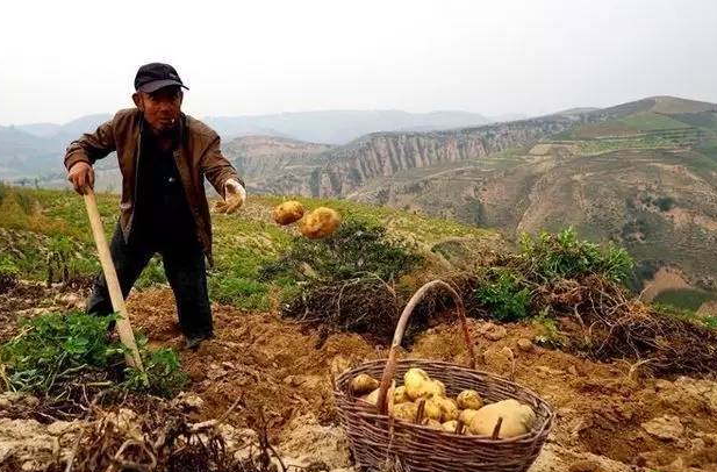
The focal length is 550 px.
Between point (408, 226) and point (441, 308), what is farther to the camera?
point (408, 226)

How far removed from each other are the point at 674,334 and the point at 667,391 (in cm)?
109

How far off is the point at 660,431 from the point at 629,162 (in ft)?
258

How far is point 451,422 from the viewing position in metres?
2.47

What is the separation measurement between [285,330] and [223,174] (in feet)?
5.90

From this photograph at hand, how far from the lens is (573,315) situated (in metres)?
5.24

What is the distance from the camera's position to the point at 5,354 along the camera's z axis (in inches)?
129

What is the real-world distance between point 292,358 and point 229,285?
8.88 ft

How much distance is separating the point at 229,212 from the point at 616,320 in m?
3.65

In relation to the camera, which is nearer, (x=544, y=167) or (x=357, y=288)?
(x=357, y=288)

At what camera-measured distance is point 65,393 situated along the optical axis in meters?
2.93

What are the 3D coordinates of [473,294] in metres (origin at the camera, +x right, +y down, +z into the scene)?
(1.14, 0.59, 5.51)

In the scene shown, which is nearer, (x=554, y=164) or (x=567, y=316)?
(x=567, y=316)

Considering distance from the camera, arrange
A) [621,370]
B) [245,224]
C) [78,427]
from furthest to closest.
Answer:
[245,224], [621,370], [78,427]

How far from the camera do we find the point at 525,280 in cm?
567

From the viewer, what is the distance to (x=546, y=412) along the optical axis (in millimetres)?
2604

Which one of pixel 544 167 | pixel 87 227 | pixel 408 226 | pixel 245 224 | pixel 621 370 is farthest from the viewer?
pixel 544 167

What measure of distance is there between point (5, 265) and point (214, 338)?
11.3ft

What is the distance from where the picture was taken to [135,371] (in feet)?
10.1

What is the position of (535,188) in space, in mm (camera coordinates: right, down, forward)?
(21859, -5798, 69181)

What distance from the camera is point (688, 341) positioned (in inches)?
196

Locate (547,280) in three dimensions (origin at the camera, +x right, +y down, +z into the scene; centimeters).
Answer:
(192, 46, 563)

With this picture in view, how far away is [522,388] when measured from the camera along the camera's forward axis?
2.84m
